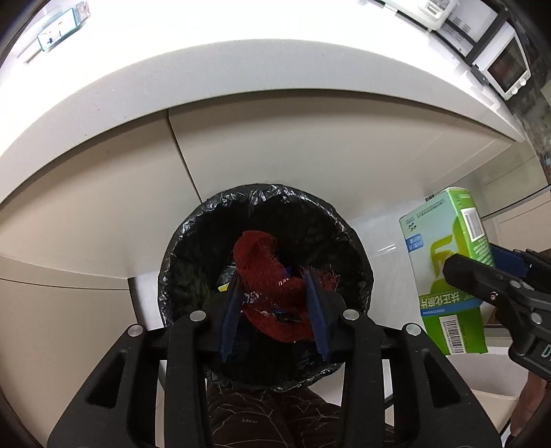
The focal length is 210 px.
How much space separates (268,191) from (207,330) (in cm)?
22.0

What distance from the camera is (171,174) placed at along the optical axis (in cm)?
19.6

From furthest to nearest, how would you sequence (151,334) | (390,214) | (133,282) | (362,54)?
(390,214) → (133,282) → (362,54) → (151,334)

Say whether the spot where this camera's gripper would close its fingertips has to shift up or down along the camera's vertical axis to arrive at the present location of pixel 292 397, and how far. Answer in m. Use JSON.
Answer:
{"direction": "down", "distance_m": 0.365}

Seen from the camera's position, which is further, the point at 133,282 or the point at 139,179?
the point at 133,282

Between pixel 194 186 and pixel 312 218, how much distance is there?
0.561 ft

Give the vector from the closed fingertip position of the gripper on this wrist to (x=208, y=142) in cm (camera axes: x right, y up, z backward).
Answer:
(-5.7, 10.9, -3.9)

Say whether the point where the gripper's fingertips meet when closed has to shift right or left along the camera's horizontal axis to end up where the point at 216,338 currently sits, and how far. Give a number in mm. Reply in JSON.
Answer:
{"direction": "left", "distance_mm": 21}

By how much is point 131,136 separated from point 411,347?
0.205m

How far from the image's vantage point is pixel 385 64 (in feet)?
0.322

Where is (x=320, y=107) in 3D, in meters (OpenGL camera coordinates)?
(0.041, 0.104, -0.162)

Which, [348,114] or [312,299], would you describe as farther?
[348,114]

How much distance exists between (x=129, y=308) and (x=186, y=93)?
2.732 ft

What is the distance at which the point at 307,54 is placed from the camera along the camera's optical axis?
0.088 meters

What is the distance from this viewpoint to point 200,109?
0.425ft

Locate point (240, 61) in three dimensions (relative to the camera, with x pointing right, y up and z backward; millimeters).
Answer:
(-17, 85, -84)

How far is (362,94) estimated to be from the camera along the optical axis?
15.1 centimetres

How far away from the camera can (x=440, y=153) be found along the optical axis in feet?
1.093

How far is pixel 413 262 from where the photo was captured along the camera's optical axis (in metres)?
0.122

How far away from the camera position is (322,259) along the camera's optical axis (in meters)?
0.359

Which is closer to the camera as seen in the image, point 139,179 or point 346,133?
point 139,179

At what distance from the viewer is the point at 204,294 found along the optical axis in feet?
1.194

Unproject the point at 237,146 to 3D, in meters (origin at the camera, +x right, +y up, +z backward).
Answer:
(-0.035, 0.076, -0.189)

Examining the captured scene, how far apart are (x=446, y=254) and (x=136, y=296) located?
992 millimetres

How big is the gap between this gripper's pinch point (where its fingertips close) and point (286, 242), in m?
0.281

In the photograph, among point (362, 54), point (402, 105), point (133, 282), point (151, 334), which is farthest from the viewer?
point (133, 282)

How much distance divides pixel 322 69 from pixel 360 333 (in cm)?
13.8
